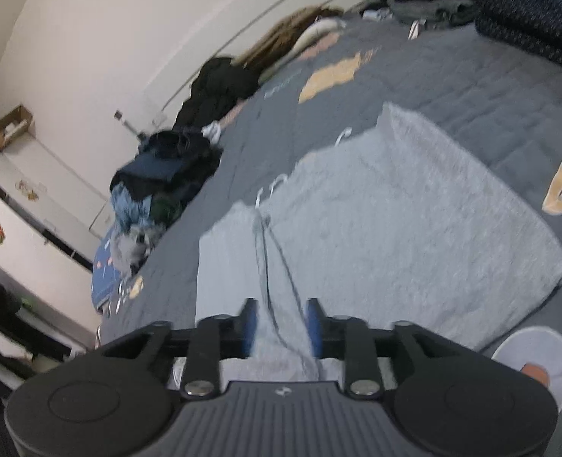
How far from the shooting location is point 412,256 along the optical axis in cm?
19.9

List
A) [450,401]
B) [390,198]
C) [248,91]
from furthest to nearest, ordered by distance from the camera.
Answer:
1. [248,91]
2. [390,198]
3. [450,401]

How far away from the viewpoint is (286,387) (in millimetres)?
58

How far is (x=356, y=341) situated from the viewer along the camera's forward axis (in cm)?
7.9

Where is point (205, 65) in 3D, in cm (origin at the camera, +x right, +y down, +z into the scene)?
(-41.8, -90.7, 135.0)

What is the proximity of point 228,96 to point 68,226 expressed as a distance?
1.64 m

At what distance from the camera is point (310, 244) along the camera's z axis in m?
0.30

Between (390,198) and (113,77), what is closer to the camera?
(390,198)

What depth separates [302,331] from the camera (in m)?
0.23

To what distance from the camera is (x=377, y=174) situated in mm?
285

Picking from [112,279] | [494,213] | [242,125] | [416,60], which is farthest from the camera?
[112,279]

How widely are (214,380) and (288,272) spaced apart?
0.23 metres

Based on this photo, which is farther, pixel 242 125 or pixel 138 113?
pixel 138 113

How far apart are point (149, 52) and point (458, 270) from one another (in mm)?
2037

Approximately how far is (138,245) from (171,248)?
0.666 ft

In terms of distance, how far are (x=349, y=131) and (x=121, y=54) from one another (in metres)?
1.92

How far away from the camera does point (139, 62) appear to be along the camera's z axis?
1511 millimetres

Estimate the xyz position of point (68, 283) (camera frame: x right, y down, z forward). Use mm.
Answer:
(-1506, 375, 1561)

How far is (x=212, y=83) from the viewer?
128.1 cm

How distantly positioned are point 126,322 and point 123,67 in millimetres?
1811

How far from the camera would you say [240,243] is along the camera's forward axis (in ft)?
1.29

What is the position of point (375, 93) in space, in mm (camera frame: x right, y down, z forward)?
(166, -239, 439)

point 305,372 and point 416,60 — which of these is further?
point 416,60
